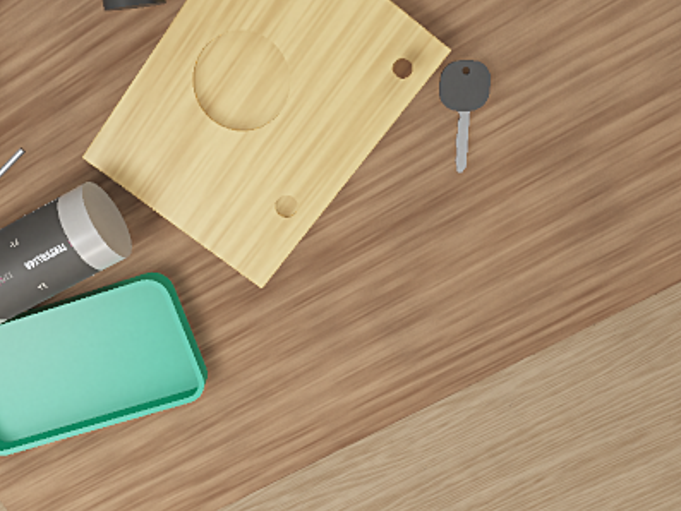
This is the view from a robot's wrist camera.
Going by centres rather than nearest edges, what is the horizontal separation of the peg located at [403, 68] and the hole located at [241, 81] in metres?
0.080

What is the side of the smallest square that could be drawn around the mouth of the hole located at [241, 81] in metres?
0.050

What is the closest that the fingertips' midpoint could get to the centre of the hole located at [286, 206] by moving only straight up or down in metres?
0.030

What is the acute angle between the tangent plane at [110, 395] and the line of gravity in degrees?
90

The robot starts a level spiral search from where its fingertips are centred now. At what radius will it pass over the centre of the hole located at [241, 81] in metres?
0.055

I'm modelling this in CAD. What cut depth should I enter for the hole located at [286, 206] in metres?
0.004

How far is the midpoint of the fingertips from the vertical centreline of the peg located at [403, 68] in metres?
0.062

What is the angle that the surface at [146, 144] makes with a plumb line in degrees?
90

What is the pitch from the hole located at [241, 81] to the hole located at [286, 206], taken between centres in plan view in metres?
0.068

